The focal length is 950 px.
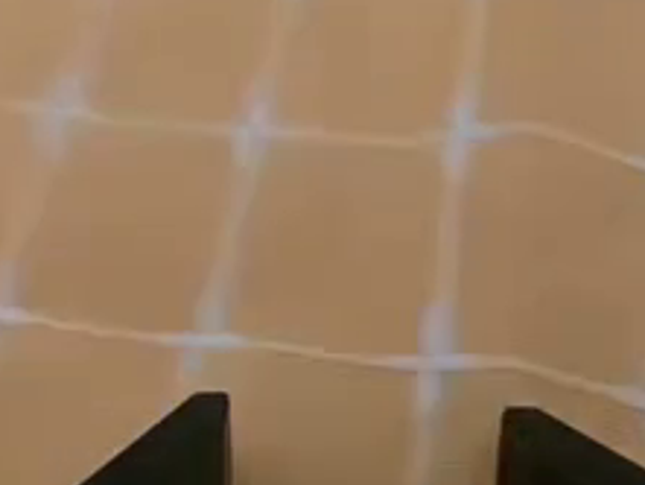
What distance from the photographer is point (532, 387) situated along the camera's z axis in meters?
0.13

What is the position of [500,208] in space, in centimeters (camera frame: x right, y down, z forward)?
(2.6, -0.5, 13.9)

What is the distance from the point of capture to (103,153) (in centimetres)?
14.8

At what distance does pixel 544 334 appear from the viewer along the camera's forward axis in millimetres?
130

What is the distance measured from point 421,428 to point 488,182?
39 millimetres

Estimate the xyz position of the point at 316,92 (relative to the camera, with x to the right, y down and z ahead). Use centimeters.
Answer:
(-0.1, -2.4, 15.0)

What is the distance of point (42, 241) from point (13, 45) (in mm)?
38

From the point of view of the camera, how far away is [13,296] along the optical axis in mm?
138

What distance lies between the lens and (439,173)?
142 millimetres

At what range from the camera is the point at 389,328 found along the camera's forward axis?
131mm

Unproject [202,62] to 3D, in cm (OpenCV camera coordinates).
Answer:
(-2.0, -2.9, 15.4)

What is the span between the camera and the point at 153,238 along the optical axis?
14.0 centimetres

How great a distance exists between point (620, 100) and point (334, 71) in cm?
4.4

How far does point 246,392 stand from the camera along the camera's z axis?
128mm

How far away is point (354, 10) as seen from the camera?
0.16m
